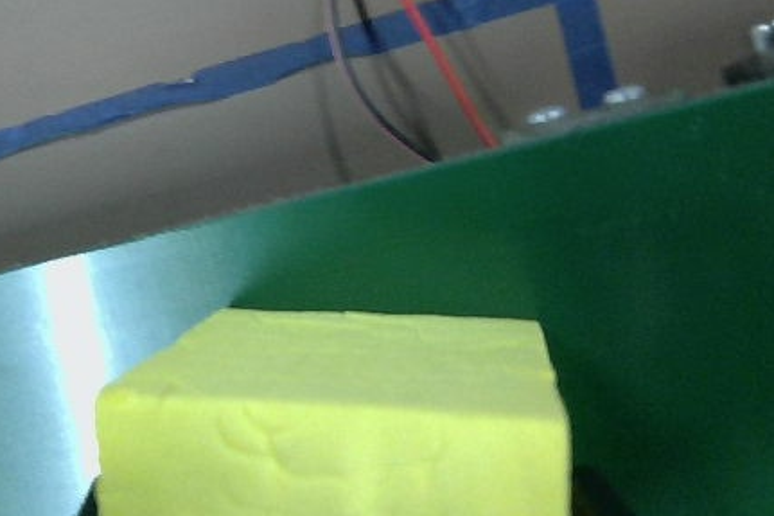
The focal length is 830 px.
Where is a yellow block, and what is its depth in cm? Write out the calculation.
Position in the image: (315, 470)
Endpoints: (103, 470), (568, 470)
Span in the image = 568 - 103 = 465 px
Physical span ≈ 7.0 cm
Depth = focal length * physical span / span in the image = 830 * 7.0 / 465 = 12.5 cm
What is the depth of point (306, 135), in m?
0.240
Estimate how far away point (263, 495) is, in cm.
12.8
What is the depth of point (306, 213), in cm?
16.3
